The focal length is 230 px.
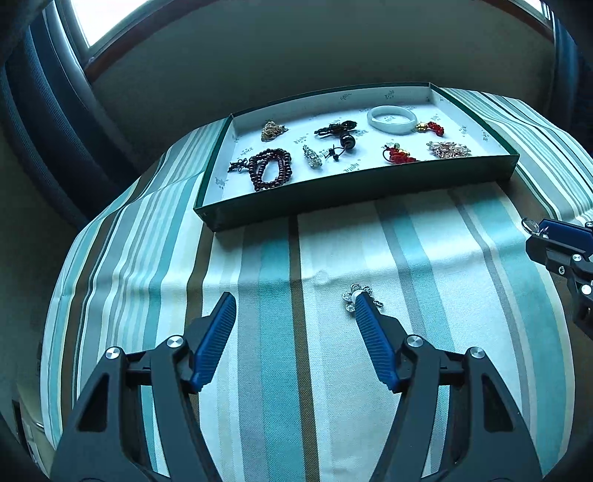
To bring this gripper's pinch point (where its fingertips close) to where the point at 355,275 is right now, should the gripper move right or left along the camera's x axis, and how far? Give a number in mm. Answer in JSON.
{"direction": "right", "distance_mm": 43}

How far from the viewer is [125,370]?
0.181ft

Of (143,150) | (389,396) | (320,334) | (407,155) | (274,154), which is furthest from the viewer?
(143,150)

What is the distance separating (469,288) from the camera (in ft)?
0.413

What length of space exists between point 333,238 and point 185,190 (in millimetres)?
215

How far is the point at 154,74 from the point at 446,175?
807 mm

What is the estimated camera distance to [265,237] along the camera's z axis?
196 mm

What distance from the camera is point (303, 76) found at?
1.851ft

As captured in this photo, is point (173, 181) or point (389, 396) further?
point (173, 181)

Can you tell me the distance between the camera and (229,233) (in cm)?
21.0

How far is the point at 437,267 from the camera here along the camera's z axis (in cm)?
14.2

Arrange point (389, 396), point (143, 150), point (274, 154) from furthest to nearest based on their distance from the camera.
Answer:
point (143, 150) > point (274, 154) > point (389, 396)

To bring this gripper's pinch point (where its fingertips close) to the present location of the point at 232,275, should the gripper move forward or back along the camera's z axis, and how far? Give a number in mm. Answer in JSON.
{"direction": "forward", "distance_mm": 49}

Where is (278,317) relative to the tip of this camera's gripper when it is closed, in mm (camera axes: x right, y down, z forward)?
(-12, 19, 21)

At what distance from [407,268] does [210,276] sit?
157mm

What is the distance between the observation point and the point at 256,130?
0.324m

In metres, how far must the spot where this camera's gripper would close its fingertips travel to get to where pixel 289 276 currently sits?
0.039

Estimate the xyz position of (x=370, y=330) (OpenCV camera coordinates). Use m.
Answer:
(0.033, 0.040, 0.092)

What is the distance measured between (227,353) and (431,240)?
175mm

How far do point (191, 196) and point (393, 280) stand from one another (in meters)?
0.248

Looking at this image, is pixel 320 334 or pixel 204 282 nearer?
pixel 320 334

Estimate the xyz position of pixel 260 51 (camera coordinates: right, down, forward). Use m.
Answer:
(-0.103, -0.545, 0.486)

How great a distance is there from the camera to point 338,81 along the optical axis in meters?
0.581

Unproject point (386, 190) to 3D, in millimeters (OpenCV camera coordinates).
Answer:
(78, -43, 182)

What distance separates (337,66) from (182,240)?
2.175 ft

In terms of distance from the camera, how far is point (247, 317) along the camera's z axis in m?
0.157

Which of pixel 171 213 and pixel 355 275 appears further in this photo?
pixel 171 213
